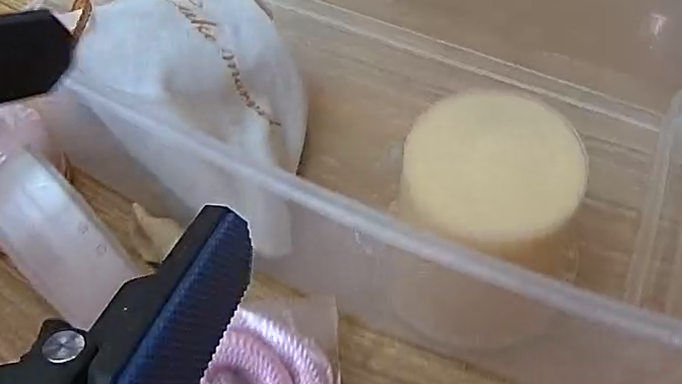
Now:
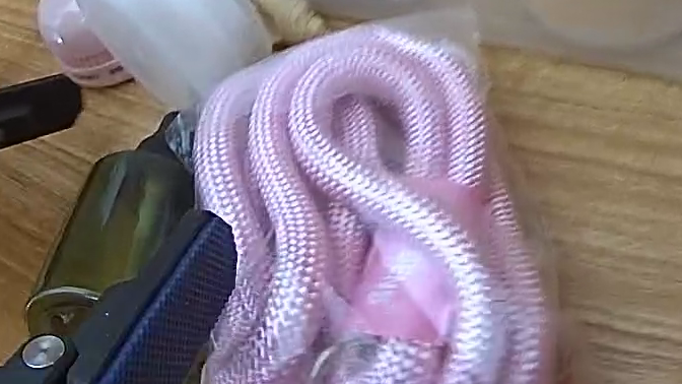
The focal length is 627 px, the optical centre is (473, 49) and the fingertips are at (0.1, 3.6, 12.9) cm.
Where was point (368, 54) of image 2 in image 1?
[237, 344]
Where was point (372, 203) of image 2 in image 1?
out of view
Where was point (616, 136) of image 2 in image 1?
out of view
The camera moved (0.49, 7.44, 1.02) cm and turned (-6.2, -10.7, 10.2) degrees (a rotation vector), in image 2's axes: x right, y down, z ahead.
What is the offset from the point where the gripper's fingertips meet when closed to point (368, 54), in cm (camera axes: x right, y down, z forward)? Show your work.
In image 1: (237, 344)
Lens distortion: too large to triangulate
Estimated depth ≈ 16.7 cm
Right of the camera = (x - centre x) × depth / focal length = (368 - 473) × 16.7 / 627 = -2.8 cm
Down from the camera = (y - centre y) × depth / focal length = (54 - 49) × 16.7 / 627 = 0.1 cm
Offset = (right, down, depth) - fingertips = (-2.8, 0.1, 16.7) - (0.1, 3.6, 12.9) = (-2.9, -3.5, 3.8) cm
Between the fingers? no
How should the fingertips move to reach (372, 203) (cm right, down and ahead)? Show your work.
In image 1: out of view, so can't triangulate
Estimated depth ≈ 13.0 cm
Right of the camera ≈ -2.2 cm
Down from the camera ≈ 3.3 cm
Offset = (right, down, depth) - fingertips = (-2.2, 3.3, 13.0) - (0.1, 3.6, 12.9) = (-2.3, -0.3, 0.1) cm
Between the fingers? maybe
